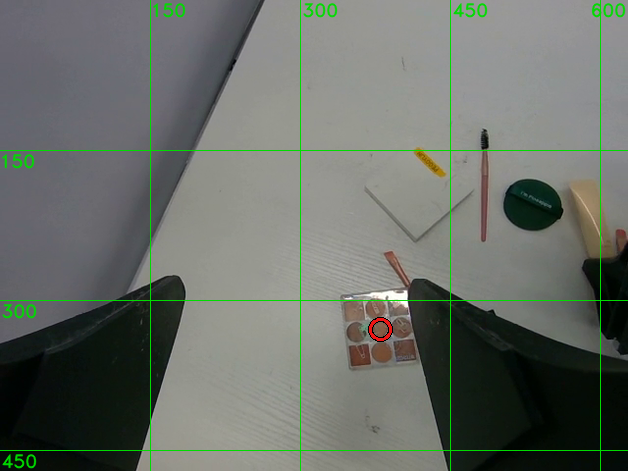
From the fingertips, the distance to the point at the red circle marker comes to 9.1 in.
